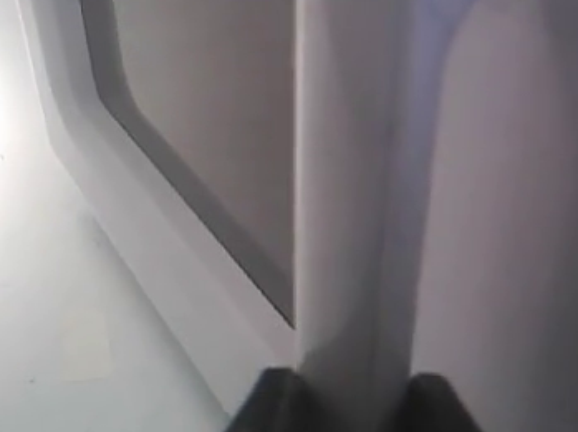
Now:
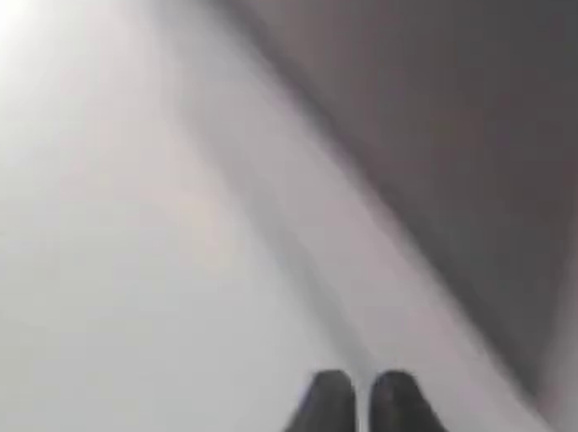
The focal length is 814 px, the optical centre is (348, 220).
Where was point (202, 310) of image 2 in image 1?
[76, 405]
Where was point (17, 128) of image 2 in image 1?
out of view
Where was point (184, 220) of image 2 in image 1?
[50, 323]
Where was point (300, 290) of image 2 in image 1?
[181, 359]
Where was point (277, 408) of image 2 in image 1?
out of view
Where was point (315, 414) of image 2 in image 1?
on the gripper
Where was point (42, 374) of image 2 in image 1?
out of view
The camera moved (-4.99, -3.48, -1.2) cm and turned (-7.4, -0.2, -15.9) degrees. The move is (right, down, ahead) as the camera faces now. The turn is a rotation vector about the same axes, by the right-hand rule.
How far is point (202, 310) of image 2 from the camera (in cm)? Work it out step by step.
Same point in image 1: (76, 405)
Lens distortion: small
With the camera's turn undone = (76, 405) rotated by (7.4, 0.2, 15.9) degrees = (58, 219)
Parallax in x = 58 − 202 = -144 px
Pixels from centre = 58 − 348 = -290 px
Depth = (focal length × move right − pixels from centre × move ahead) / parallax = (814 × (-4.99) − (-290) × (-1.2)) / (-144) = (-4061.86 − 348) / (-144) = -4409.86 / (-144) = 30.6 cm
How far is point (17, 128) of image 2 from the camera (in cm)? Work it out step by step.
Same point in image 1: out of view, so can't triangulate
Estimated depth ≈ 35.0 cm
